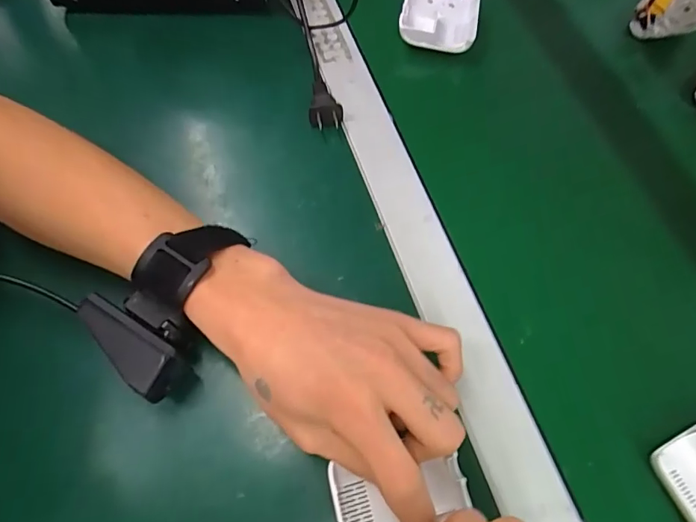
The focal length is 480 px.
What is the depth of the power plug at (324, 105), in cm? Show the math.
Opposite edges: (320, 79), (320, 130)
Physical span ≈ 4.2 cm
Apparent span = 130 − 79 = 51 px
Distance = focal length × physical span ÷ apparent span = 480 × 4.2 ÷ 51 = 39.5 cm
